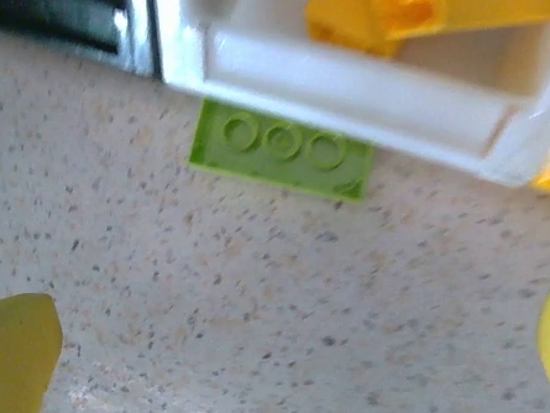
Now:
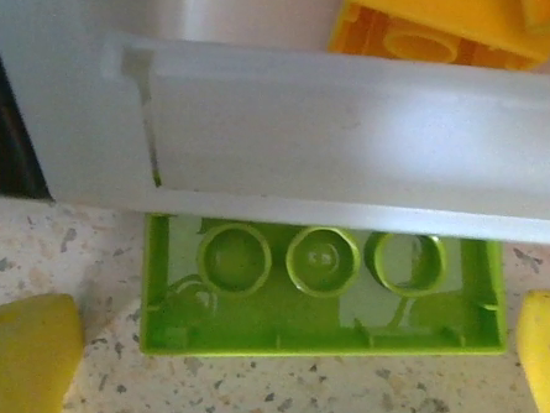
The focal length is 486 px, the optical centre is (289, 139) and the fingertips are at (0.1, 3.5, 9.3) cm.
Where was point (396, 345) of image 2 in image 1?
[309, 190]
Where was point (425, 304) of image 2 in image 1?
[331, 176]
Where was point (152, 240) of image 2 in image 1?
[202, 114]
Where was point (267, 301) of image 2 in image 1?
[251, 156]
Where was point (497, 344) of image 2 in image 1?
[359, 198]
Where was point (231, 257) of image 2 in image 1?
[238, 134]
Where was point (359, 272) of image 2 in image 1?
[301, 155]
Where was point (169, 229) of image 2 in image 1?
[212, 113]
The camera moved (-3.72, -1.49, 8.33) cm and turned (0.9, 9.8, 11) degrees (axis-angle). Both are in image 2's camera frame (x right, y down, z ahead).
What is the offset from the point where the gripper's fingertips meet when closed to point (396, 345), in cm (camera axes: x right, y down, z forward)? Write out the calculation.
In image 1: (309, 190)
Lens distortion: small
Corrected for the turn = (309, 190) rotated by (-0.9, -9.8, -11) degrees = (236, 201)
Disparity in x = 236 - 396 = -160 px
Pixels from centre = 236 - 289 = -53 px
Depth = (focal length * move right - pixels from centre * move ahead) / disparity = (486 * (-3.72) - (-53) * 8.33) / (-160) = (-1807.92 - (-441.49)) / (-160) = -1366.43 / (-160) = 8.5 cm
Right of the camera = (x - centre x) * depth / focal length = (396 - 289) * 8.5 / 486 = 1.9 cm
Down from the camera = (y - centre y) * depth / focal length = (345 - 139) * 8.5 / 486 = 3.6 cm
Offset = (right, down, depth) - fingertips = (1.9, 3.6, 8.5) - (0.1, 3.5, 9.3) = (1.8, 0.1, -0.8) cm
If I closed now, would that point be between the fingertips? yes
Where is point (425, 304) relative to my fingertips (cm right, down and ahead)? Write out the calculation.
In image 1: (331, 176)
Lens distortion: small
Corrected for the turn = (331, 176) rotated by (-0.9, -9.8, -11) degrees = (255, 183)
Disparity in x = 255 - 425 = -170 px
Pixels from centre = 255 - 289 = -34 px
Depth = (focal length * move right - pixels from centre * move ahead) / disparity = (486 * (-3.72) - (-34) * 8.33) / (-170) = (-1807.92 - (-283.22)) / (-170) = -1524.7 / (-170) = 9.0 cm
Right of the camera = (x - centre x) * depth / focal length = (425 - 289) * 9.0 / 486 = 2.5 cm
Down from the camera = (y - centre y) * depth / focal length = (304 - 139) * 9.0 / 486 = 3.1 cm
Offset = (right, down, depth) - fingertips = (2.5, 3.1, 9.0) - (0.1, 3.5, 9.3) = (2.4, -0.4, -0.3) cm
If I closed now, would that point be between the fingertips? maybe
